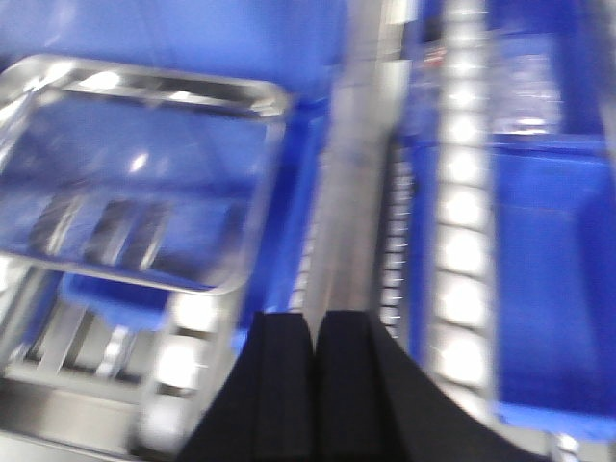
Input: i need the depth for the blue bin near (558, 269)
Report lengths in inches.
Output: about 32.9 inches
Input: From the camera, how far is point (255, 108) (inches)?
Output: about 14.7 inches
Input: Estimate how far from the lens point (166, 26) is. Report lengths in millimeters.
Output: about 362 millimeters
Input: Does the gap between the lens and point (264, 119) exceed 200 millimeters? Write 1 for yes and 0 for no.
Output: 1
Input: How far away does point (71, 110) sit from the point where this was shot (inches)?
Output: about 15.4 inches
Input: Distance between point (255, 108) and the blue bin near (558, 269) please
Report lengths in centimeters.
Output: about 69.0 centimeters
